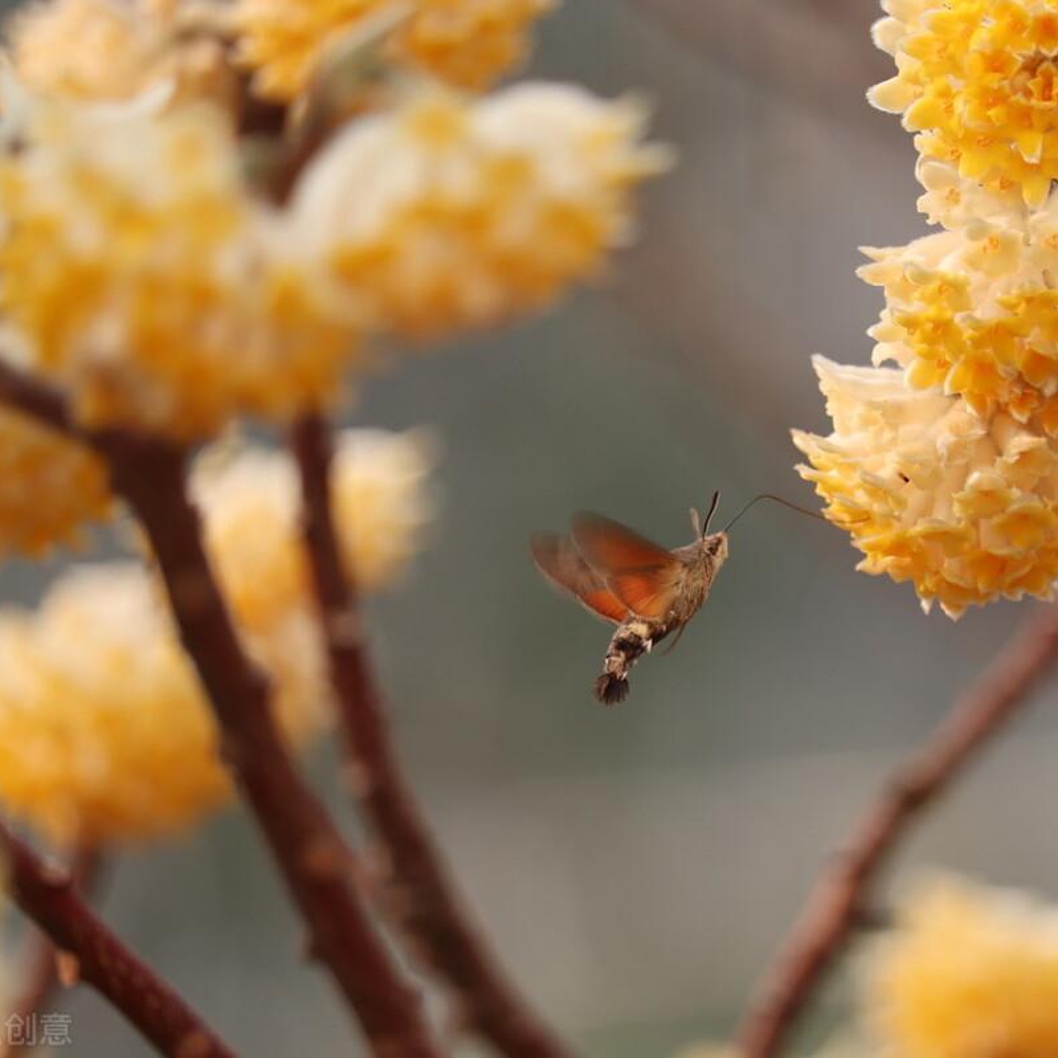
Taking depth into account, the brown branch at (907,808) and the hummingbird hawk-moth at (637,581) are 9.0 cm apart.
